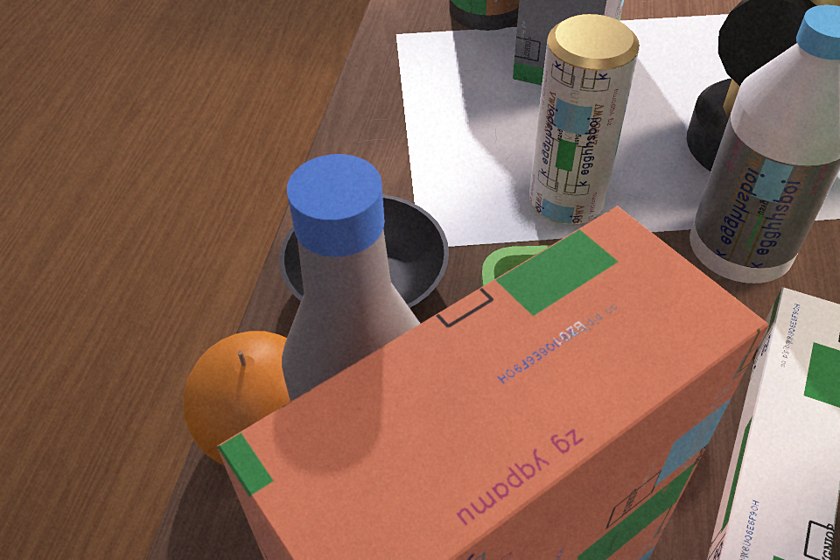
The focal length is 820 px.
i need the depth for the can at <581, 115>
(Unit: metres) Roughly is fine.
0.49 meters
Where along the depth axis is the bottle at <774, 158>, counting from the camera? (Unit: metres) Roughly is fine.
0.45 meters
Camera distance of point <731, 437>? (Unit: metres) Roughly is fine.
0.46 meters
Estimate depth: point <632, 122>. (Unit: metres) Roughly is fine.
0.63 meters
